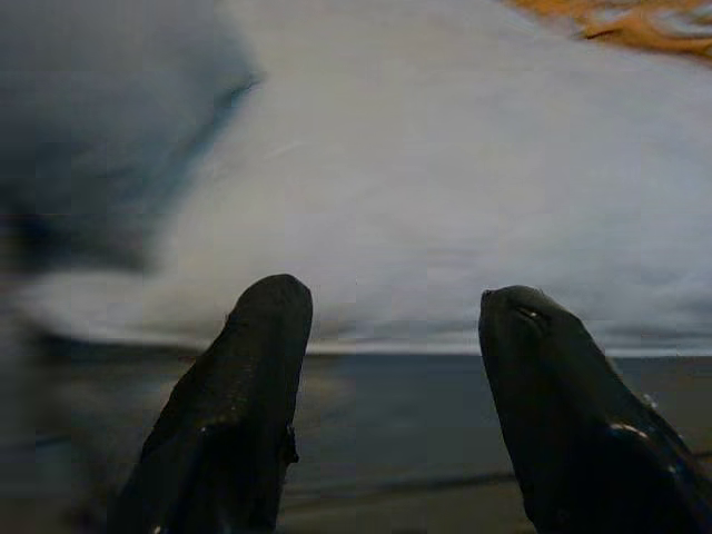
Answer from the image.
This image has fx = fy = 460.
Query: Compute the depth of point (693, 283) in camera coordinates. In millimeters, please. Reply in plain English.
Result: From where the picture was taken, point (693, 283) is about 472 mm away.
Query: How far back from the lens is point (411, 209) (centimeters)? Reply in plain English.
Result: Relative to the camera, point (411, 209) sits at a depth of 47.1 cm.
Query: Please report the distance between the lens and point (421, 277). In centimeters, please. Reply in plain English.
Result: Looking through the camera, point (421, 277) is about 42.9 cm away.
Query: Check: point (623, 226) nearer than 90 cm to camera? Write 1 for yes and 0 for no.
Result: 1
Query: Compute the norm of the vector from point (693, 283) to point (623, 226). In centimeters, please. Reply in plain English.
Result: distance from point (693, 283) to point (623, 226) is roughly 8.8 cm
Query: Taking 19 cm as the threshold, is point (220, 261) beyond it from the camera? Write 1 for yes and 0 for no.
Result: 1
